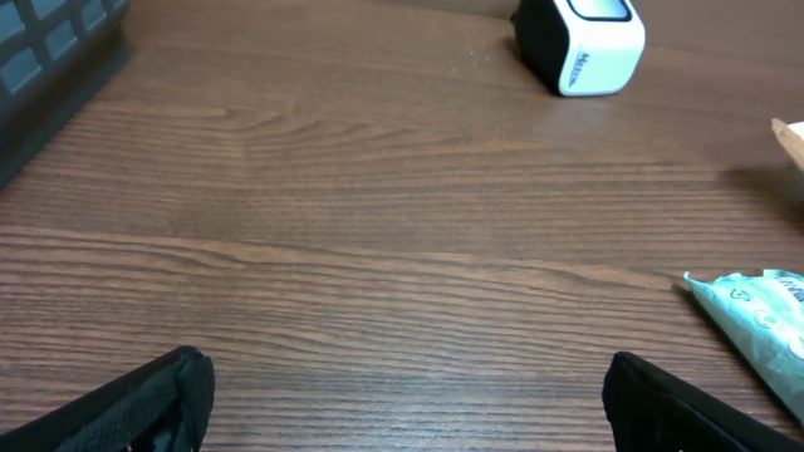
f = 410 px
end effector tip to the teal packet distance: 22.7 cm
